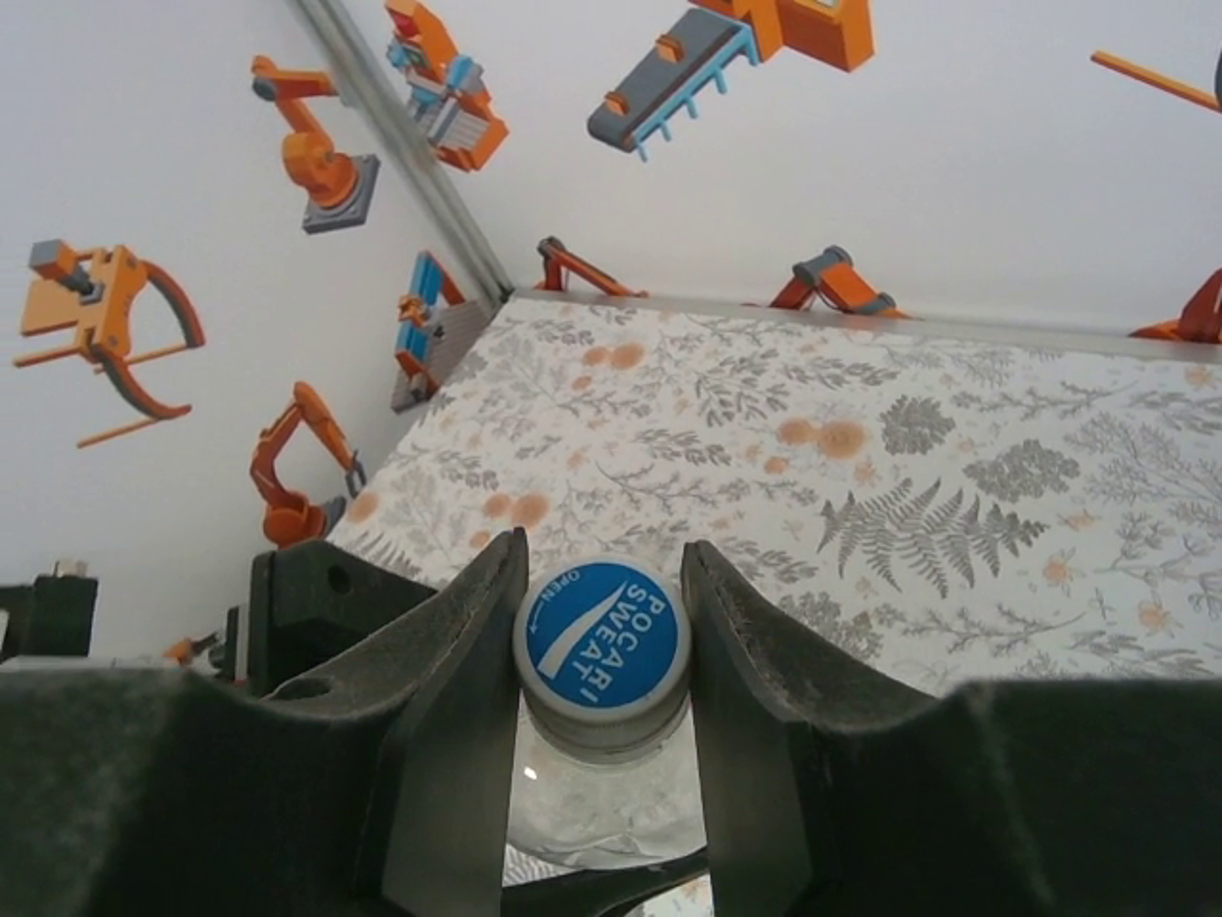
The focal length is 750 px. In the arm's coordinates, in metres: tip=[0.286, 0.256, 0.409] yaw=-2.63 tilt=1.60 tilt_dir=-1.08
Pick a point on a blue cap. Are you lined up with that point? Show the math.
Blue cap: pixel (600, 637)
Going straight down, the gripper lands: below the image
Offset right in the image ≈ 0.005 m
Offset up in the image ≈ -0.027 m, after correcting for the viewing angle (in raw pixels, the point is above the landing spot)
Image right, in the arm's axes = (cos(yaw), sin(yaw)) = (cos(-2.63), sin(-2.63)) = (-0.872, -0.490)
Image up, in the arm's axes = (-sin(yaw), cos(yaw)) = (0.490, -0.872)
Move = offset right * image right + offset up * image up = 0.005 * (-0.872, -0.490) + (-0.027) * (0.490, -0.872) = (-0.018, 0.021) m
Goal = tip + move = (0.286, 0.256) + (-0.018, 0.021) = (0.268, 0.277) m
Length of the move = sqrt((-0.018)^2 + 0.021^2) = 0.028 m
Lined up (within 0.02 m)? 0.028 >= 0.02, so no
